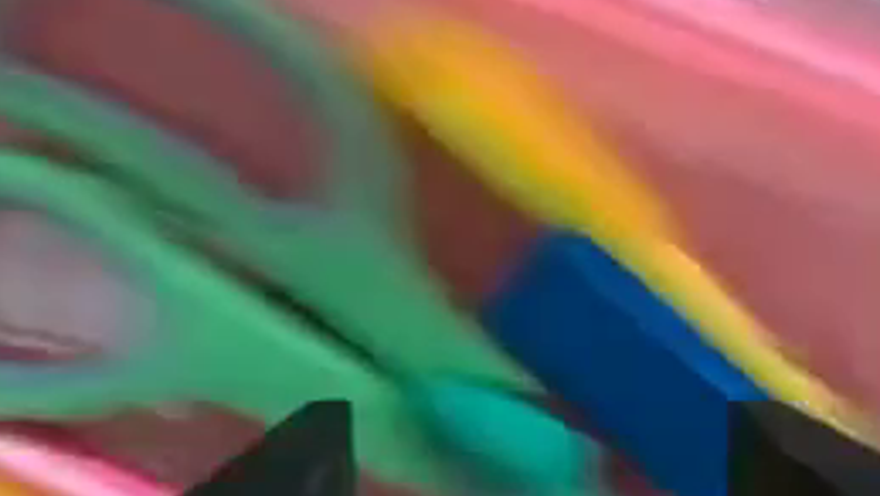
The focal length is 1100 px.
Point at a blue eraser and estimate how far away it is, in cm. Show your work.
Pixel: (626, 361)
Edge pixels: (581, 423), (677, 314)
Apparent span = √((677 − 581)² + (423 − 314)²) = 145 px
Physical span ≈ 2.1 cm
Depth = focal length × physical span ÷ apparent span = 1100 × 2.1 ÷ 145 = 15.9 cm
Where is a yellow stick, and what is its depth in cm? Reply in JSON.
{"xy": [511, 134], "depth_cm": 15.9}
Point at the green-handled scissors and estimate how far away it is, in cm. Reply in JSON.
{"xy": [141, 287], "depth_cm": 16.5}
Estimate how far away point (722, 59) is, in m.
0.165
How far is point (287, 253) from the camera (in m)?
0.161
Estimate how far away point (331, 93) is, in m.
0.163
